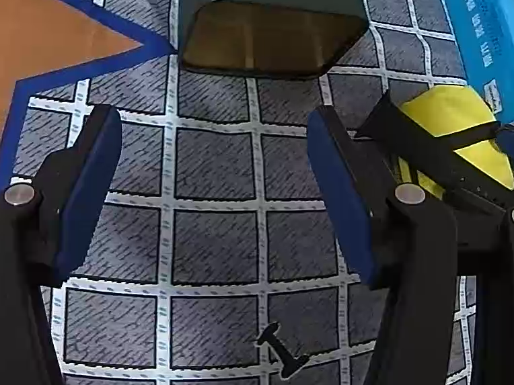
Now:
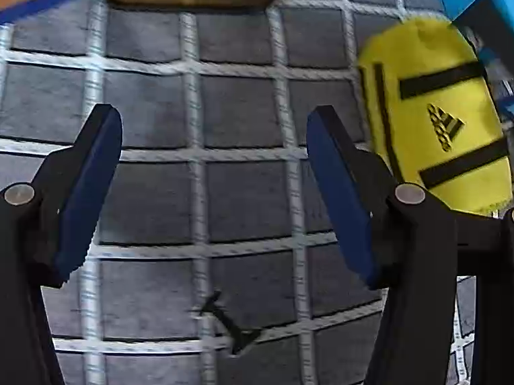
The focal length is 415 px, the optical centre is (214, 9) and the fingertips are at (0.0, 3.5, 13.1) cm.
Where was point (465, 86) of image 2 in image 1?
[485, 145]
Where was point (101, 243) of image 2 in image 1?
[177, 283]
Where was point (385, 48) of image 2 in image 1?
[416, 111]
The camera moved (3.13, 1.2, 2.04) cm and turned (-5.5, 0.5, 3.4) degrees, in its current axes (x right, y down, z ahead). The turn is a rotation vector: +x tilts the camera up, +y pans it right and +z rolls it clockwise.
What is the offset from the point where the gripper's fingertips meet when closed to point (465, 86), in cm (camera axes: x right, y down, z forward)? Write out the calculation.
In image 1: (485, 145)
Lens distortion: too large to triangulate
Depth by eye ~ 18.4 cm
Right of the camera ~ 13.1 cm
Down from the camera ~ 4.0 cm
From the fingertips = (right, down, depth) - fingertips = (13.1, 4.0, 18.4) - (0.0, 3.5, 13.1) = (13.1, 0.5, 5.3) cm
Between the fingers? no
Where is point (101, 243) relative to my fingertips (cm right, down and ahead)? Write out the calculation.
In image 1: (177, 283)
Lens distortion: too large to triangulate
Depth by eye ~ 13.3 cm
Right of the camera ~ -4.2 cm
Down from the camera ~ 8.7 cm
From the fingertips = (right, down, depth) - fingertips = (-4.2, 8.7, 13.3) - (0.0, 3.5, 13.1) = (-4.2, 5.2, 0.2) cm
Between the fingers? no
